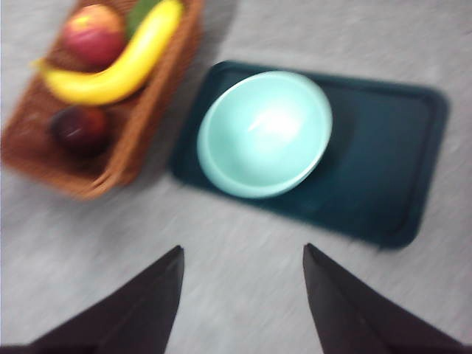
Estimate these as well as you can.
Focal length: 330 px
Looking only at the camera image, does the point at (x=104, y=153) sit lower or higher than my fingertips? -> higher
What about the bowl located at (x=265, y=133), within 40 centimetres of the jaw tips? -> yes
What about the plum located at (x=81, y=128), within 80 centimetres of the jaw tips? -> yes
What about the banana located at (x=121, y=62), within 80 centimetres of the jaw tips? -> yes
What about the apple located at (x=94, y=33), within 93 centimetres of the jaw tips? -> yes
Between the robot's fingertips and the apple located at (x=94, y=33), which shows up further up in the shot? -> the apple located at (x=94, y=33)
